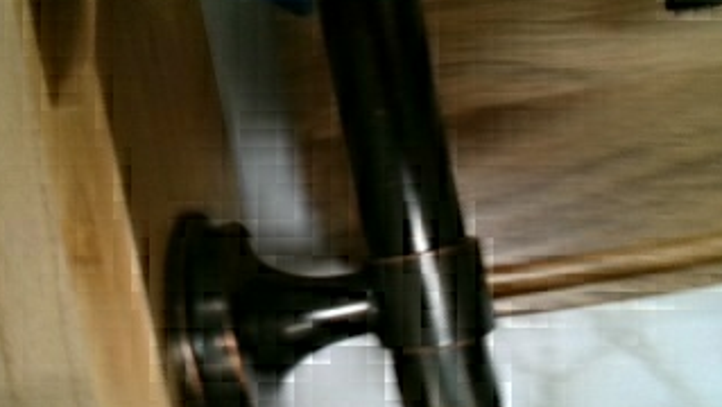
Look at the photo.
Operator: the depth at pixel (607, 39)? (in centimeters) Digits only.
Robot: 21.5
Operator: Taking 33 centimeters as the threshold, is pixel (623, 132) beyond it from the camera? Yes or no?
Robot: no
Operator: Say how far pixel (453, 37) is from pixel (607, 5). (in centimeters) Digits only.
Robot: 4.7
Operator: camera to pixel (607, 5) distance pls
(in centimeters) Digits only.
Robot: 21.4
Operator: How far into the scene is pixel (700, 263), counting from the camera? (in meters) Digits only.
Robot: 0.219
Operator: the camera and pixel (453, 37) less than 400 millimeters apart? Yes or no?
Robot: yes
